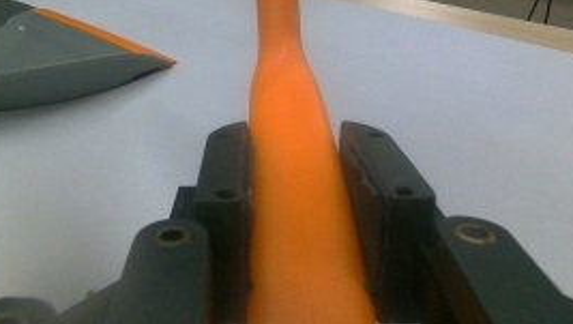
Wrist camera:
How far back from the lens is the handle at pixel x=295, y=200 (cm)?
8.8cm.
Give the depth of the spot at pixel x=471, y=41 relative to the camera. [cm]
32.9cm.
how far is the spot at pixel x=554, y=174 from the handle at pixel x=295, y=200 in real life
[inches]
6.8in.
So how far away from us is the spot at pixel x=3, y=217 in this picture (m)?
0.192m.
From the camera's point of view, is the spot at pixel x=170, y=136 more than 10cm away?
Yep.
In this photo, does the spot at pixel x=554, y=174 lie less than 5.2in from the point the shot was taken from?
Nope.
